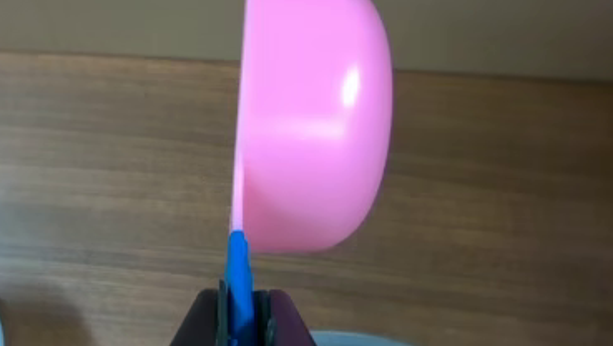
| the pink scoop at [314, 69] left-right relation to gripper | right |
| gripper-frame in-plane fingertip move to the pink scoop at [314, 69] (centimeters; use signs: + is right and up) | (1.4, 3.5) |
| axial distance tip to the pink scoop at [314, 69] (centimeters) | 3.2 |
